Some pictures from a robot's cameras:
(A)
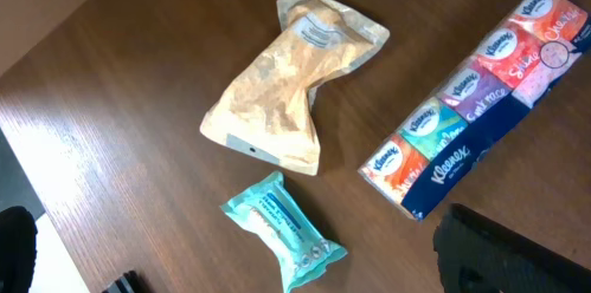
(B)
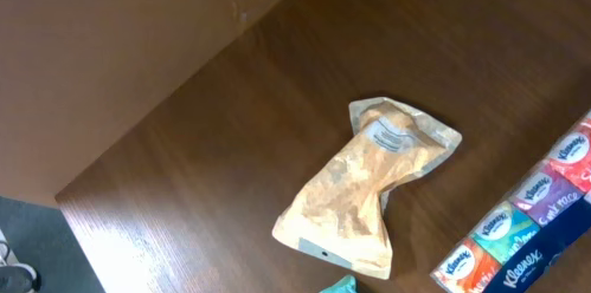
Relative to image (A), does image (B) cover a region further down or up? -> up
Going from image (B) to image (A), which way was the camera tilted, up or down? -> down
